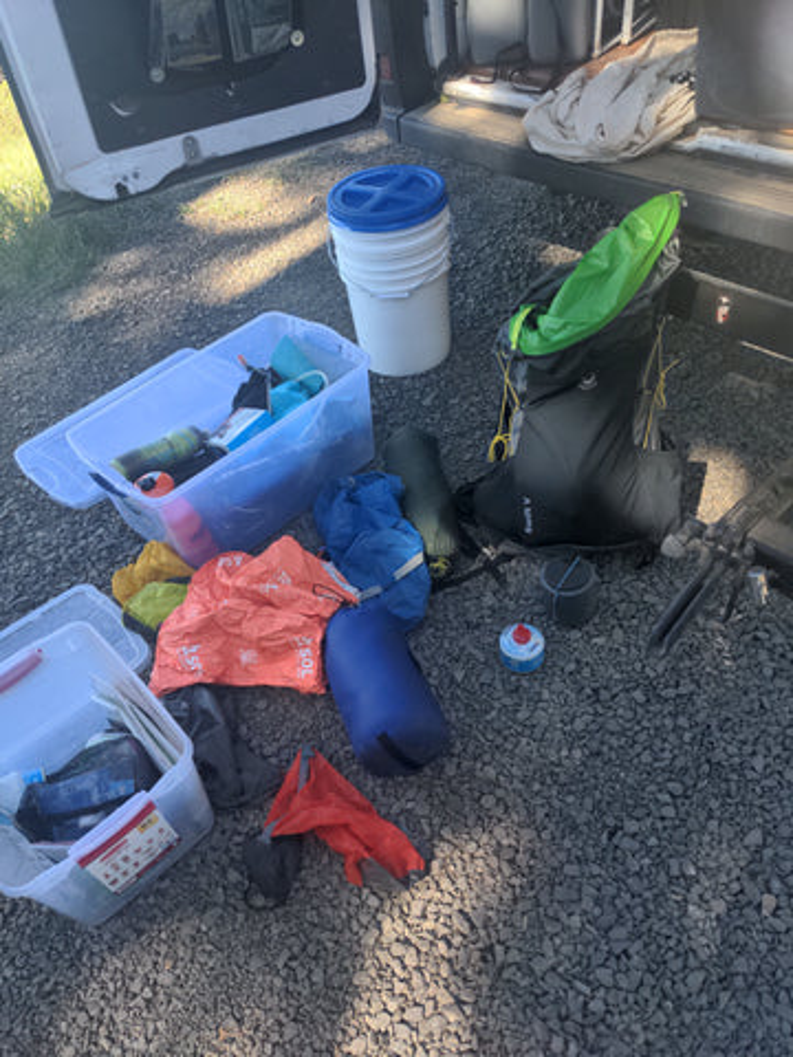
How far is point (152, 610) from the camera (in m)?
2.47
